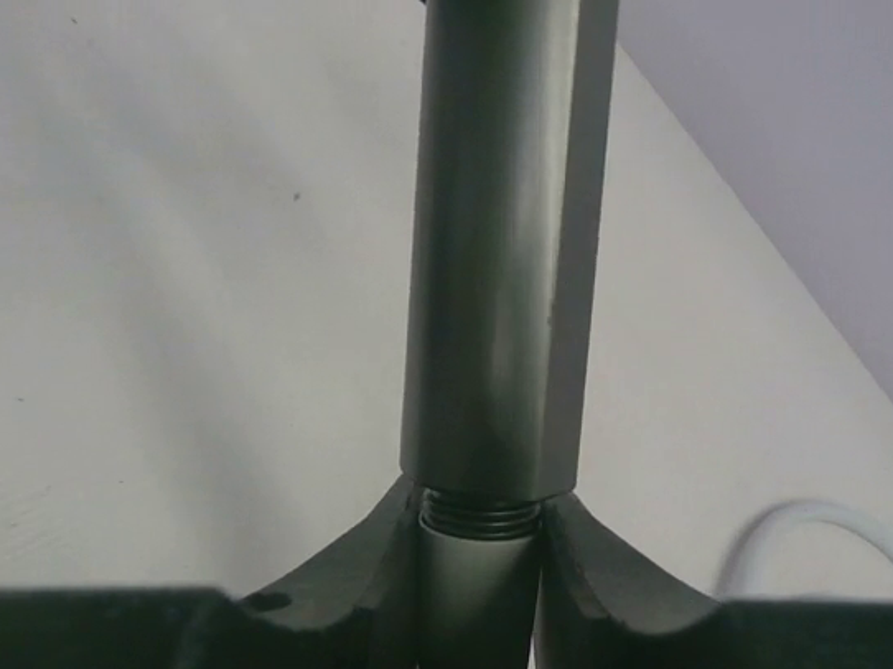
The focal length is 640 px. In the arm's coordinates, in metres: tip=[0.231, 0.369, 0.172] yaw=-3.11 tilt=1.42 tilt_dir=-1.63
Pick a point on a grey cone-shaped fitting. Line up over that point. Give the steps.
Grey cone-shaped fitting: pixel (473, 594)
Going straight down, the gripper lands at: (478, 472)
Offset right in the image: about -0.012 m
Offset up in the image: about -0.034 m
Image right, in the arm's axes = (cos(yaw), sin(yaw)) = (cos(-3.11), sin(-3.11)) = (-1.000, -0.032)
Image up, in the arm's axes = (-sin(yaw), cos(yaw)) = (0.032, -1.000)
Move = offset right * image right + offset up * image up = -0.012 * (-1.000, -0.032) + (-0.034) * (0.032, -1.000) = (0.011, 0.034) m
Target = tip + move = (0.231, 0.369) + (0.011, 0.034) = (0.242, 0.403) m
Length of the move = sqrt(0.011^2 + 0.034^2) = 0.036 m
Lined up before the move (within 0.02 m)? 0.036 >= 0.02, so no
